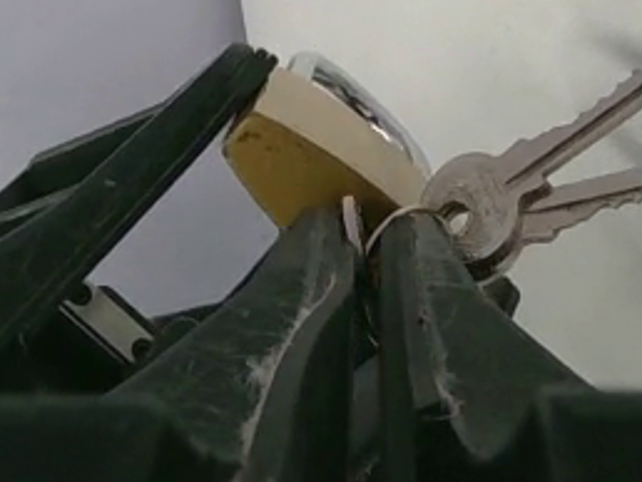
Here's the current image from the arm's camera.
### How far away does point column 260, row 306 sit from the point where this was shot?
3.9 inches.

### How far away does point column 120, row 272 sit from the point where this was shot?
34.9 inches.

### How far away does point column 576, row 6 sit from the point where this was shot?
10.3 inches.

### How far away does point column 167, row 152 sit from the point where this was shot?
6.5 inches.

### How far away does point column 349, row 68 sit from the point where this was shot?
19.6 inches.

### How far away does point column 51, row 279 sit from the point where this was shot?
6.6 inches.

